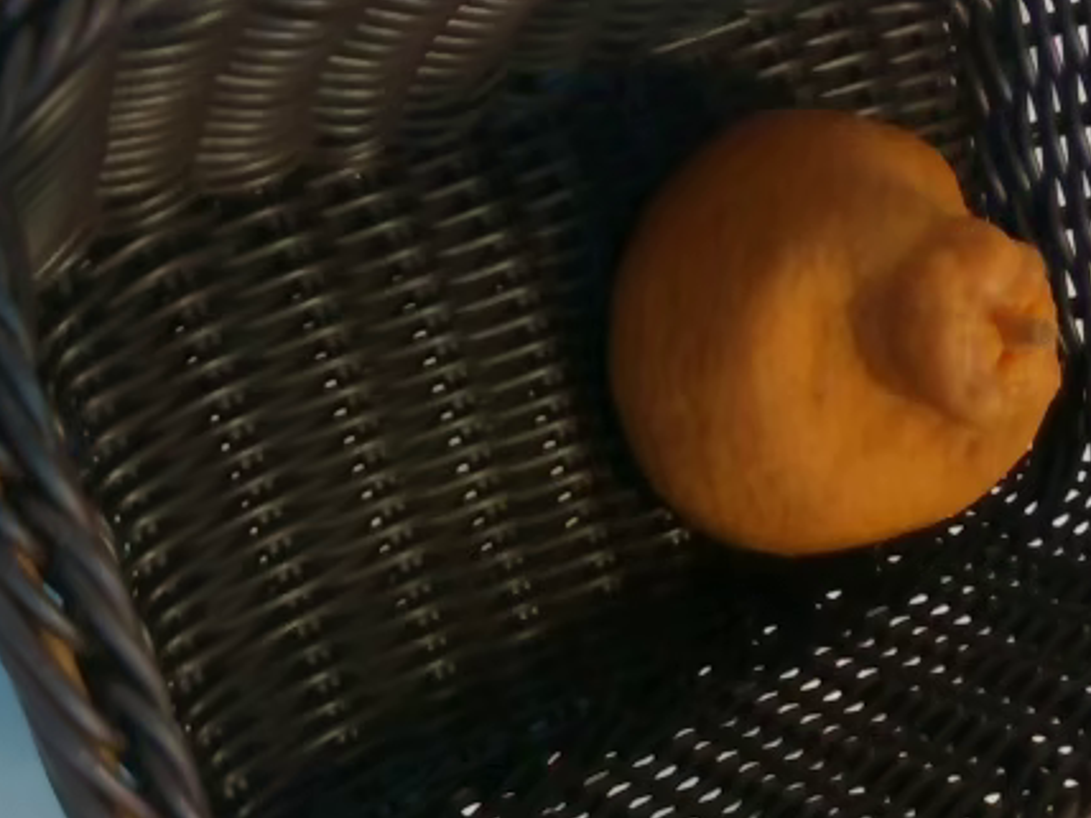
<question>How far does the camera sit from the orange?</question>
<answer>approximately 17.6 cm</answer>
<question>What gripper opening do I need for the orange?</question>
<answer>approximately 6.4 cm</answer>
